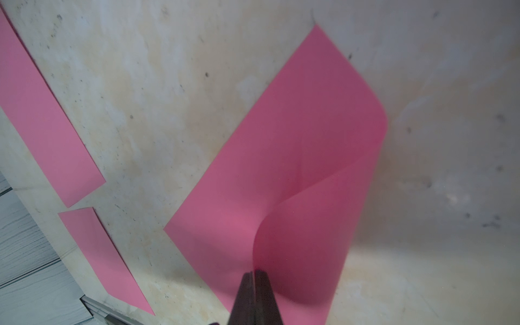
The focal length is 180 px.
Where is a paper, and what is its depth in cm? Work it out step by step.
Location: (80, 220)
Edge pixels: (74, 210), (130, 304)
Apparent size = √((130 − 74)² + (304 − 210)²) = 109 px
Actual size ≈ 19.1 cm
Depth = focal length × actual size / apparent size = 180 × 19.1 / 109 = 31.5 cm
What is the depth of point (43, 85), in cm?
18.2
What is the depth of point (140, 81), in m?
0.121
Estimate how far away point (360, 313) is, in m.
0.106
